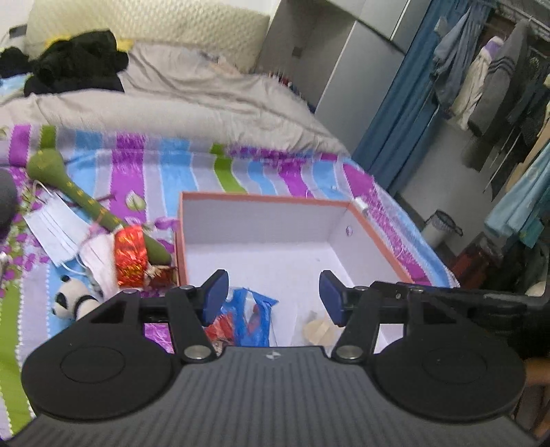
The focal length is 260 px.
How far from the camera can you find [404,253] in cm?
62.5

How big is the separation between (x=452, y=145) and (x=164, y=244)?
7.530 ft

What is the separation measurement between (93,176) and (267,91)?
89.5 cm

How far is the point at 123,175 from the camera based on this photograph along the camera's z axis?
50.7cm

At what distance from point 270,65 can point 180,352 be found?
7.395ft

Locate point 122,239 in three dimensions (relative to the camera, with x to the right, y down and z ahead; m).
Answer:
(-0.250, 0.038, 0.371)

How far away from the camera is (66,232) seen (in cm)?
34.5

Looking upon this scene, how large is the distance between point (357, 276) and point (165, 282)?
1.168ft

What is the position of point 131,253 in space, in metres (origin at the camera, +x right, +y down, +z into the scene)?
(-0.227, 0.058, 0.363)

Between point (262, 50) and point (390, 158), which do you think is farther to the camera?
point (390, 158)

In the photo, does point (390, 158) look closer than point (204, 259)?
No

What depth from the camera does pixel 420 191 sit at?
212.1cm

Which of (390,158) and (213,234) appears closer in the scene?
(213,234)

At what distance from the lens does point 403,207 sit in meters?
2.21

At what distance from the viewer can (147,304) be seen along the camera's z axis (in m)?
0.08

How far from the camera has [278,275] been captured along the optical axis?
0.46 m

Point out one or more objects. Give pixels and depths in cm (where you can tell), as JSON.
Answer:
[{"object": "small panda plush", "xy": [70, 301], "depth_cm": 24.0}, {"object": "green stick toy", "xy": [86, 203], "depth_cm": 39.5}, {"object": "red foil packet", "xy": [130, 256], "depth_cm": 35.8}, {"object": "orange-rimmed white box", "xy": [265, 198], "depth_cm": 43.9}, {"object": "grey duvet", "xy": [193, 100]}, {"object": "bin", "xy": [440, 225], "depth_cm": 176.8}]

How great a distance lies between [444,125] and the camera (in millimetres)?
1802
